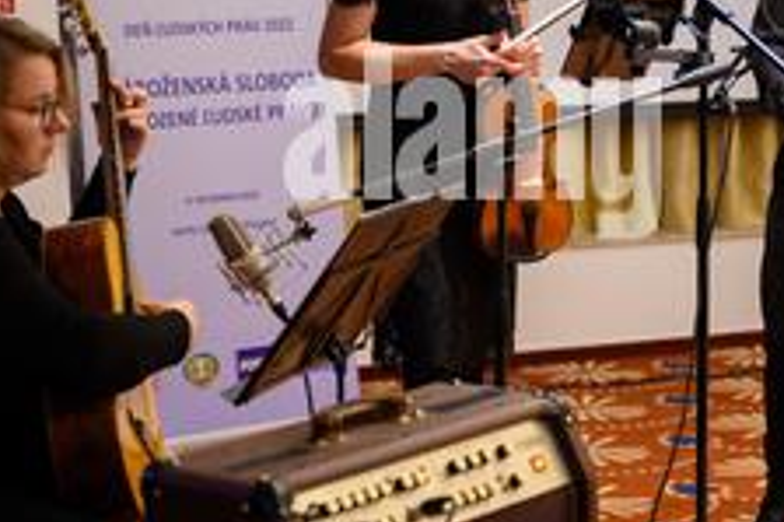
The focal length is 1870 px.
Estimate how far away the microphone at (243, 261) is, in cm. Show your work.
Edge pixels: (211, 217), (284, 320)
Real span parallel to the image plane ~ 16.9 cm
Span in the image = sqrt((284 - 211)**2 + (320 - 217)**2) = 126 px
Distance = focal length * real span / span in the image = 1870 * 16.9 / 126 = 250.8 cm
